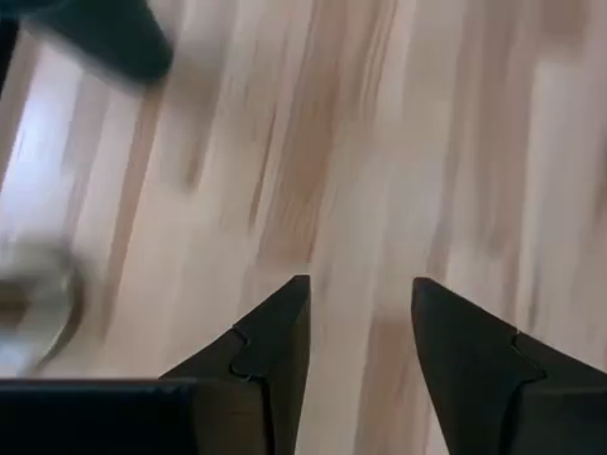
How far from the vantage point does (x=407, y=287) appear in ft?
0.851

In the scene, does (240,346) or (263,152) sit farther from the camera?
(263,152)

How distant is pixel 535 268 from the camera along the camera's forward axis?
0.247 metres

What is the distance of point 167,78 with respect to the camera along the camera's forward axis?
0.312 metres

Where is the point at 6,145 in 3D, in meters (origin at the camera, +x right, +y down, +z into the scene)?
(-0.230, -0.063, 0.326)

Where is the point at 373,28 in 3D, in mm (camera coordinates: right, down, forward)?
(50, -142, 289)

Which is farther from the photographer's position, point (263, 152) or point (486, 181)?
point (263, 152)

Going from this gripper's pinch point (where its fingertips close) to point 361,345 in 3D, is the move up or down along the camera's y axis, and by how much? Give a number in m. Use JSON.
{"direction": "down", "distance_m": 0.055}

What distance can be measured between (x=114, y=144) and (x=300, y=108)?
0.142 m

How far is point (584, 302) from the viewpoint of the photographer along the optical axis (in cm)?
23.9

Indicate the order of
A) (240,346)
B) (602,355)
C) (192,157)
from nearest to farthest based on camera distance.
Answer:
(240,346) < (602,355) < (192,157)

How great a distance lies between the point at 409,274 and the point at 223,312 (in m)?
0.126

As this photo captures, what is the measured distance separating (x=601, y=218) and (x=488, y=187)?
0.070 meters

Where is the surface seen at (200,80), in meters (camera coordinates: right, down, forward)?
(-0.076, -0.109, 0.307)

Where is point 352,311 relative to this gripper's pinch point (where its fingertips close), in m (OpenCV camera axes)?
(0.016, 0.034, 0.154)

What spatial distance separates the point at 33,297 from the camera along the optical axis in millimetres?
282

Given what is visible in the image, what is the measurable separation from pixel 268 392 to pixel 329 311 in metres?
0.205

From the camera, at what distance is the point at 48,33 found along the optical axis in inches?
10.17

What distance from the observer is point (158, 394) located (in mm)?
35

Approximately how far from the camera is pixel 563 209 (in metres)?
0.249

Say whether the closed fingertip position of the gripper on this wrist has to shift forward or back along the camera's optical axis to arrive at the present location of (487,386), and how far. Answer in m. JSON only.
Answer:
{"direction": "back", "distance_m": 0.045}

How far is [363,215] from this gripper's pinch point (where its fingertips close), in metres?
0.167

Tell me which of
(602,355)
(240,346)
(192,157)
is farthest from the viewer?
(192,157)

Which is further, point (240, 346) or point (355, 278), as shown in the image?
point (355, 278)

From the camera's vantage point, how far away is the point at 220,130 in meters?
0.298

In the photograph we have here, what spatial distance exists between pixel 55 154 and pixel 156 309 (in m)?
0.145

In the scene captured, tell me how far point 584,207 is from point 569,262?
0.036 metres
